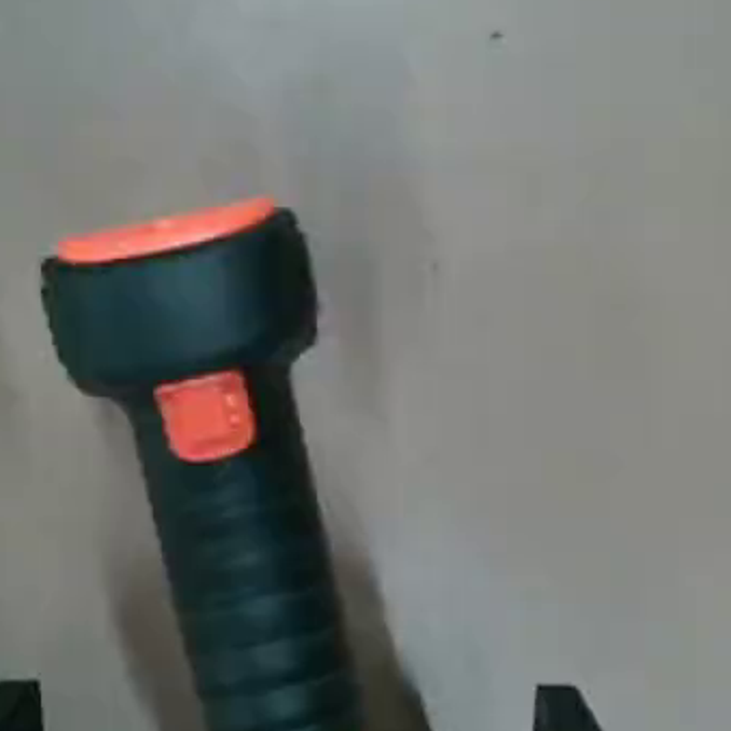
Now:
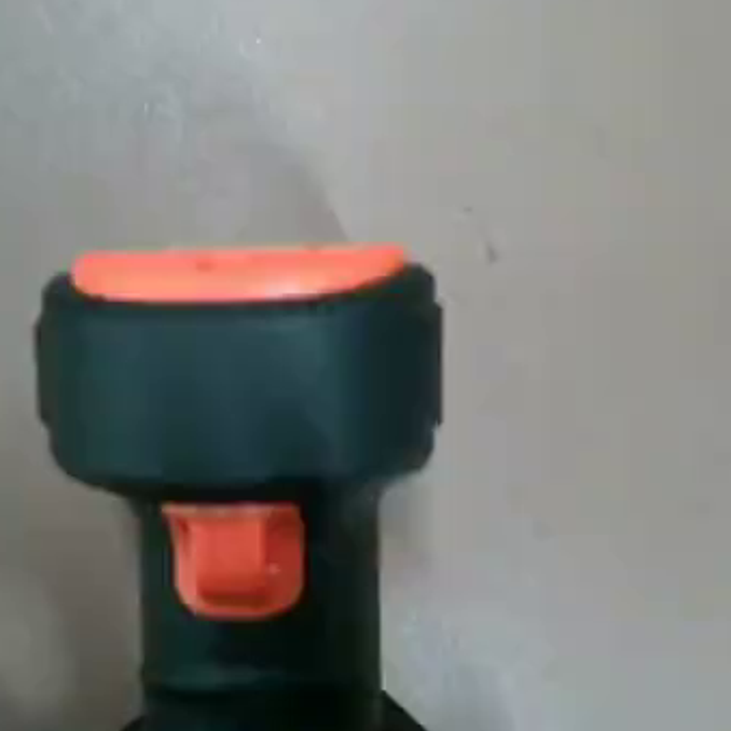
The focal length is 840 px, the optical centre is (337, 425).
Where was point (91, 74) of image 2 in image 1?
[132, 72]
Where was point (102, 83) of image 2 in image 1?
[139, 80]
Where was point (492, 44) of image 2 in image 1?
[457, 98]
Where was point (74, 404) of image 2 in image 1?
[80, 335]
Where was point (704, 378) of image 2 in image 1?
[588, 393]
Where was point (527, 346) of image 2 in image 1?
[448, 344]
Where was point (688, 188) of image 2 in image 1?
[600, 238]
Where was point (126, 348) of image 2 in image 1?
[121, 303]
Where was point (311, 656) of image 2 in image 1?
moved
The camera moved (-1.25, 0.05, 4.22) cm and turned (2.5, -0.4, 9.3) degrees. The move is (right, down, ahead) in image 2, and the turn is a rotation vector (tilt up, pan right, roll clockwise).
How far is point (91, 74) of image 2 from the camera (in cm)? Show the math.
Match in image 1: (132, 72)
Lens distortion: small
Corrected for the turn = (132, 72) rotated by (-2.5, 0.4, -9.3) degrees = (91, 151)
Parallax in y = 151 - 74 = 77 px
Pixels from centre = 151 - 425 = -274 px
Depth = (focal length * move down - pixels from centre * move ahead) / parallax = (840 * 0.05 - (-274) * 4.22) / 77 = (42 - (-1156.28)) / 77 = 1198.28 / 77 = 15.6 cm
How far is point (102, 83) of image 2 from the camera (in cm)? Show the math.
Match in image 1: (139, 80)
Lens distortion: small
Corrected for the turn = (139, 80) rotated by (-2.5, 0.4, -9.3) degrees = (99, 158)
Parallax in y = 158 - 83 = 75 px
Pixels from centre = 158 - 425 = -267 px
Depth = (focal length * move down - pixels from centre * move ahead) / parallax = (840 * 0.05 - (-267) * 4.22) / 75 = (42 - (-1126.74)) / 75 = 1168.74 / 75 = 15.6 cm
